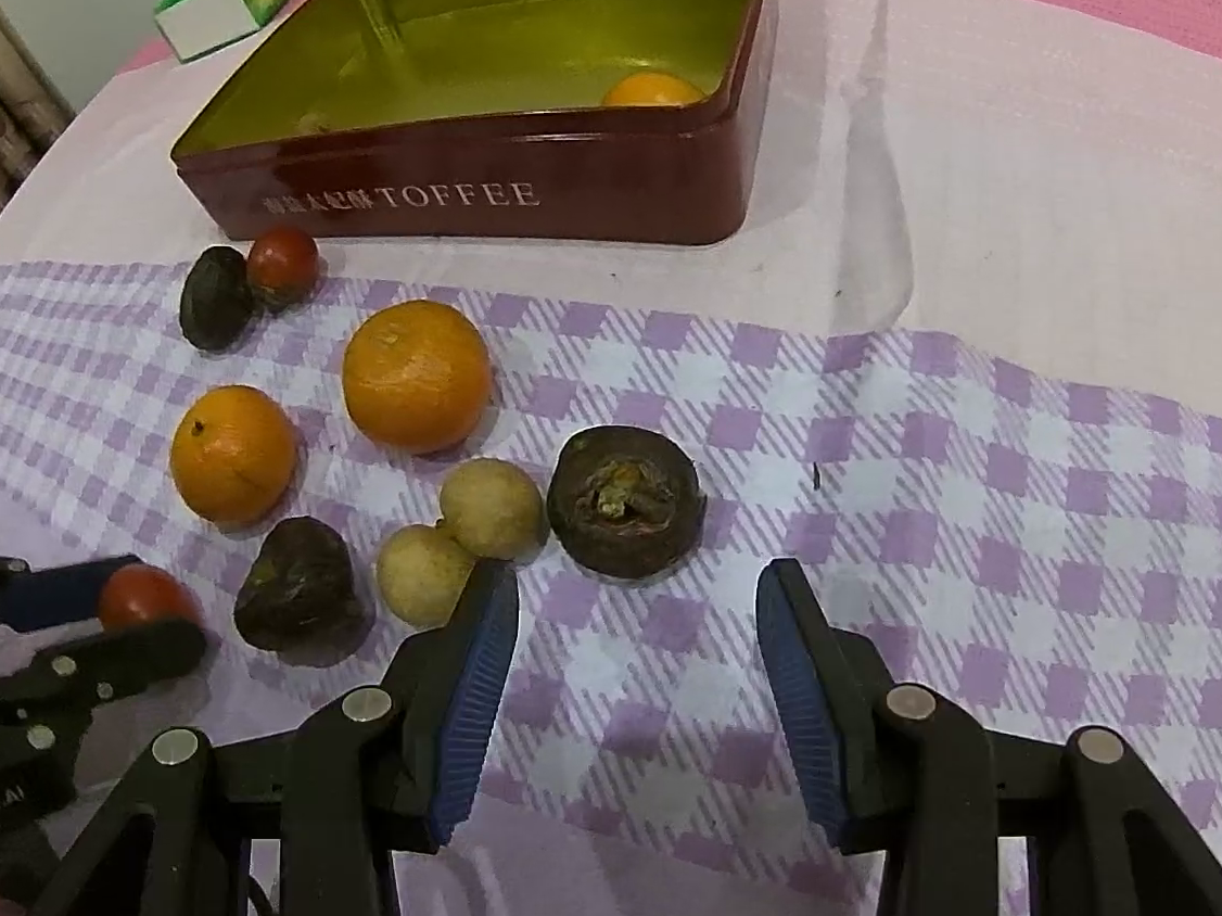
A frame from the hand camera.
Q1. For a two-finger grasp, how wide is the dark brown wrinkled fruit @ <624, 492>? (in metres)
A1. Approximately 0.036 m.

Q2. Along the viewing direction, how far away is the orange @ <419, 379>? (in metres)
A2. Approximately 0.163 m.

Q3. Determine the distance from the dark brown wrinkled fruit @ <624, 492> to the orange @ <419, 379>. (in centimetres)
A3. Approximately 6.0 cm.

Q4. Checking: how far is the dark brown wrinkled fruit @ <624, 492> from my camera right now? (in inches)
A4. Approximately 5.7 in.

